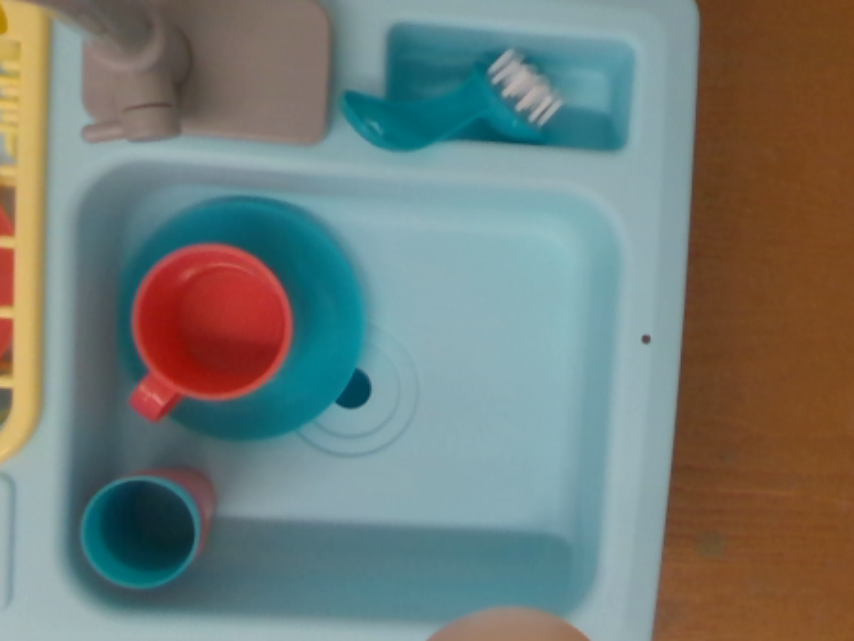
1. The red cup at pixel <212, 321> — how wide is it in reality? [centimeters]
6.4 cm
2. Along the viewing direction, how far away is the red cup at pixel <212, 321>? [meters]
0.477 m
